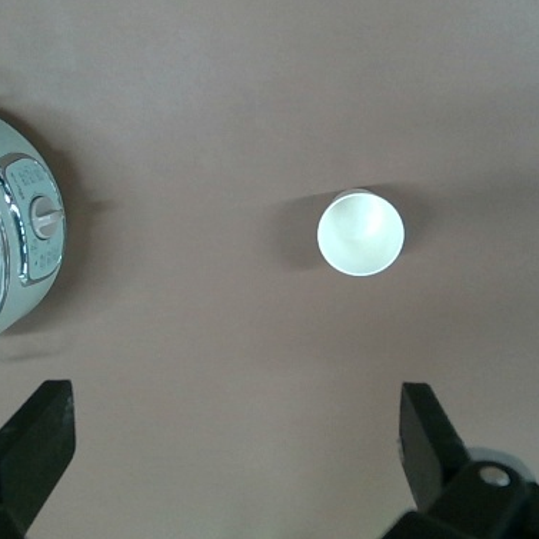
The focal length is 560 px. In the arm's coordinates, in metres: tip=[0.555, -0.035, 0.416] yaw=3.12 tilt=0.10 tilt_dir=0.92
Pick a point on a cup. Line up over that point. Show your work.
Cup: pixel (361, 229)
Going straight down, the gripper lands at: (285, 195)
Offset right in the picture ≈ 0.075 m
Offset up in the picture ≈ -0.029 m
Picture right, in the arm's axes = (cos(yaw), sin(yaw)) = (cos(3.12), sin(3.12)) = (-1.000, 0.022)
Picture up, in the arm's axes = (-sin(yaw), cos(yaw)) = (-0.022, -1.000)
Move = offset right × picture right + offset up × picture up = 0.075 × (-1.000, 0.022) + (-0.029) × (-0.022, -1.000) = (-0.074, 0.031) m
Target = tip + move = (0.555, -0.035) + (-0.074, 0.031) = (0.481, -0.004) m
Distance to move = √((-0.074)² + 0.031²) = 0.080 m
Lined up before the move (within 0.02 m)? 0.080 ≥ 0.02, so no
